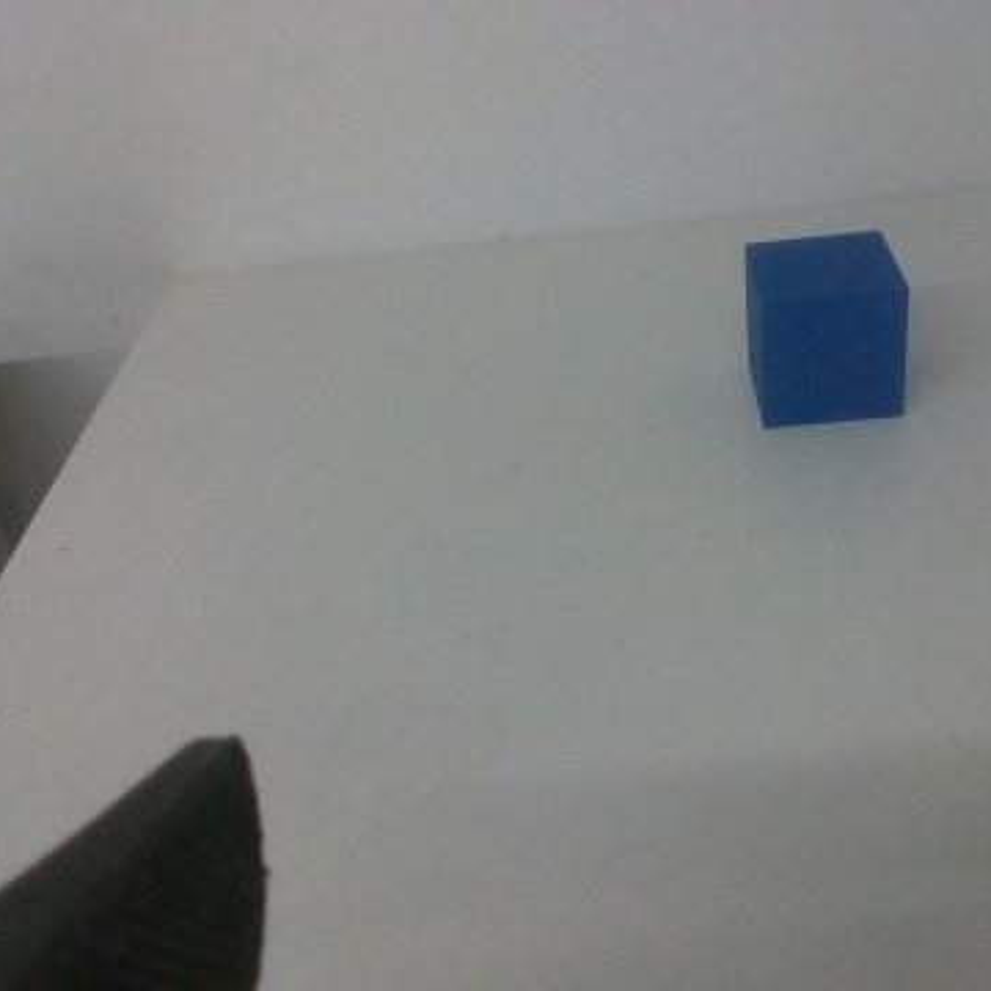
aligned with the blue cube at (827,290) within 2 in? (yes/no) no
